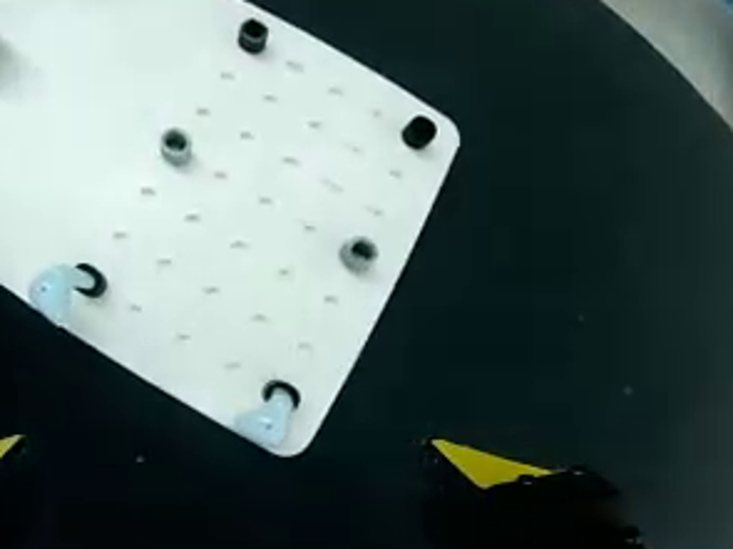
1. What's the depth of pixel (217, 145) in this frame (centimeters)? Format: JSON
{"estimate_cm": 19.4}
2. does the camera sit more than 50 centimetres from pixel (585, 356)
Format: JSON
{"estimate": false}
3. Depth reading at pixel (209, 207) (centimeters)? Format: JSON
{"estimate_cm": 18.9}
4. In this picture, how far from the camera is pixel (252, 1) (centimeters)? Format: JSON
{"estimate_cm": 21.8}
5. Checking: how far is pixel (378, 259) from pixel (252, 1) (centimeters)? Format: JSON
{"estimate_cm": 13.3}
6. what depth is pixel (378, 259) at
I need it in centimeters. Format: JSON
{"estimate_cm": 20.9}
